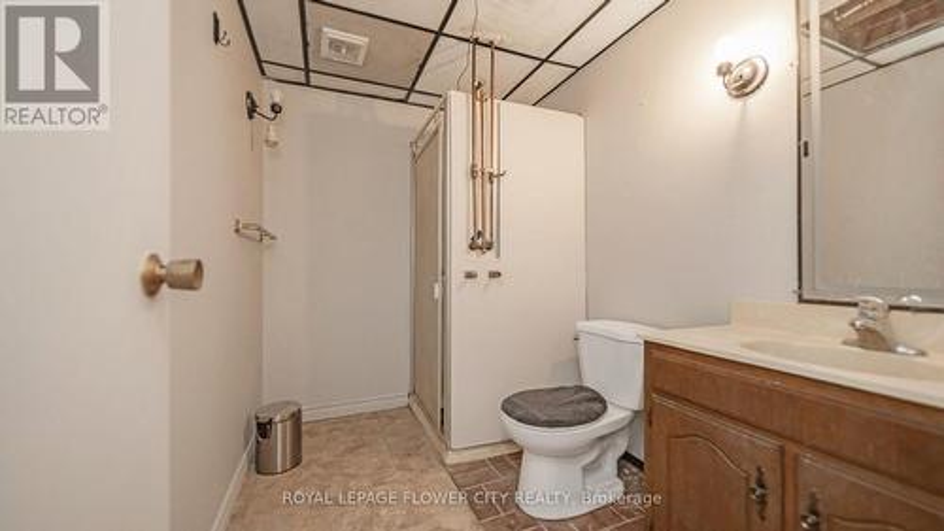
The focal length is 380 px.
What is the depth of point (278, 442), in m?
1.947
